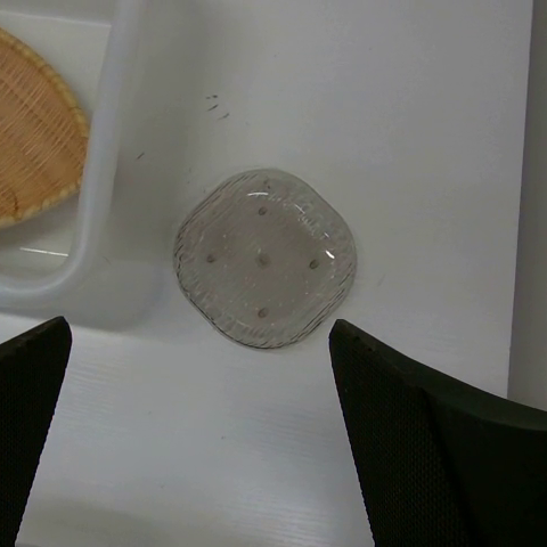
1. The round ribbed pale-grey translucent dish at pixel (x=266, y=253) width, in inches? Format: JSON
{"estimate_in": 5.8}
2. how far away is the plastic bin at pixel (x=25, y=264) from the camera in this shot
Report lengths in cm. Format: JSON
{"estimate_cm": 38.9}
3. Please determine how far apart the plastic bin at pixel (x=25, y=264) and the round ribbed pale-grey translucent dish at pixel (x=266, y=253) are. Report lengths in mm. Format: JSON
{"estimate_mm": 210}
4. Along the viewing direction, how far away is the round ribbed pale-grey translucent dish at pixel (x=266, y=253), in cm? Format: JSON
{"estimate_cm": 39.5}
